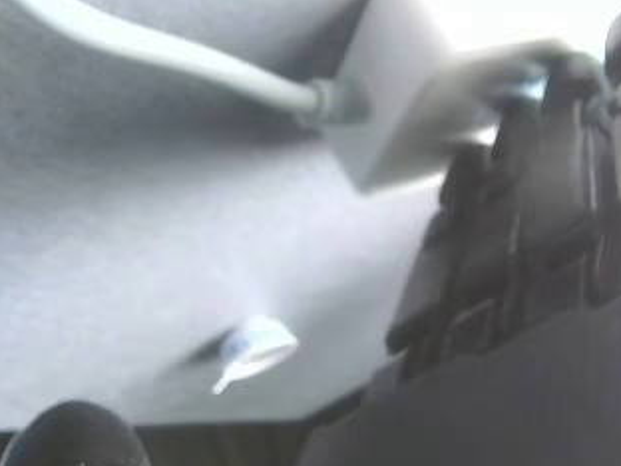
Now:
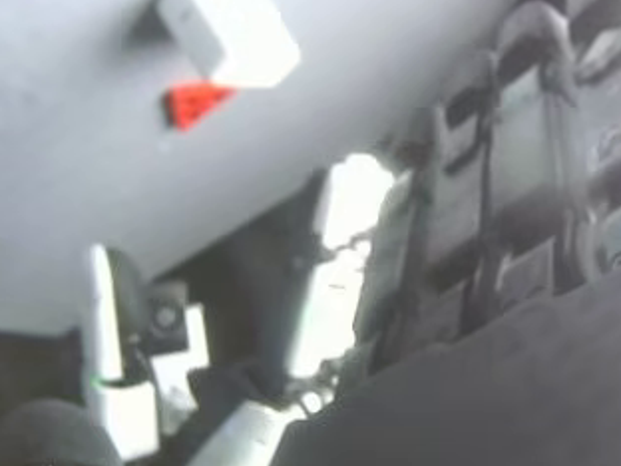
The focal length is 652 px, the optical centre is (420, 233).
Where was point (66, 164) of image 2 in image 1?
[366, 303]
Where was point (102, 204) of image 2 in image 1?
[378, 327]
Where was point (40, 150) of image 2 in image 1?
[354, 297]
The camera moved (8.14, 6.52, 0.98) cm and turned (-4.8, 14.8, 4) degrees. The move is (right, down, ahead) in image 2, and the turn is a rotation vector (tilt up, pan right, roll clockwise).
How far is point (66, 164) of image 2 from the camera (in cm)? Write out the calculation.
Same point in image 1: (366, 303)
Lens distortion: small
Corrected for the turn = (366, 303) rotated by (4.8, -14.8, -4) degrees = (193, 260)
Shift in x = 193 - 66 = 127 px
Pixels from centre = 193 - 420 = -227 px
Depth = (focal length * move right - pixels from centre * move ahead) / shift = (652 * 8.14 - (-227) * 0.98) / 127 = (5307.28 - (-222.46)) / 127 = 5529.74 / 127 = 43.5 cm
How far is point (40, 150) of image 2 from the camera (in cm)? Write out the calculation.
Same point in image 1: (354, 297)
Lens distortion: small
Corrected for the turn = (354, 297) rotated by (4.8, -14.8, -4) degrees = (179, 255)
Shift in x = 179 - 40 = 139 px
Pixels from centre = 179 - 420 = -241 px
Depth = (focal length * move right - pixels from centre * move ahead) / shift = (652 * 8.14 - (-241) * 0.98) / 139 = (5307.28 - (-236.18)) / 139 = 5543.46 / 139 = 39.9 cm
